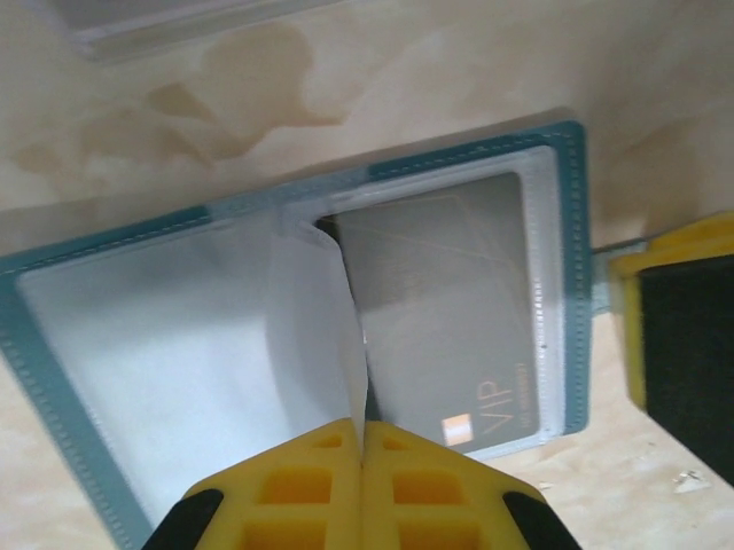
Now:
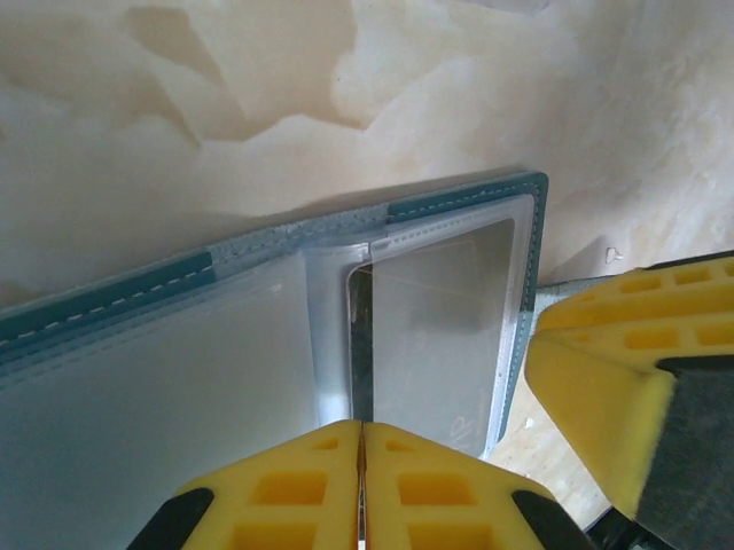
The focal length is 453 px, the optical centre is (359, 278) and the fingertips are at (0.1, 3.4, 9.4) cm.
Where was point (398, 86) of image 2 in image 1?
[365, 79]
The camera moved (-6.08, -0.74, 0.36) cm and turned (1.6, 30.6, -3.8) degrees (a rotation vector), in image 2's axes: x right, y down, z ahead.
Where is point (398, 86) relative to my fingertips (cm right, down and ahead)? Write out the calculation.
In image 1: (365, 79)
Lens distortion: small
With the camera's turn undone = (365, 79) rotated by (-1.6, -30.6, 3.8) degrees = (117, 59)
Shift in x = 117 - 398 = -281 px
Pixels from centre = 117 - 359 = -242 px
Depth = (focal length * move right - pixels from centre * move ahead) / shift = (453 * (-6.08) - (-242) * 0.36) / (-281) = (-2754.24 - (-87.12)) / (-281) = -2667.12 / (-281) = 9.5 cm
Right of the camera = (x - centre x) * depth / focal length = (398 - 359) * 9.5 / 453 = 0.8 cm
Down from the camera = (y - centre y) * depth / focal length = (86 - 278) * 9.5 / 453 = -4.0 cm
From the fingertips = (right, down, depth) - fingertips = (0.8, -4.0, 9.5) - (0.1, 3.4, 9.4) = (0.7, -7.4, 0.1) cm
Between the fingers? no
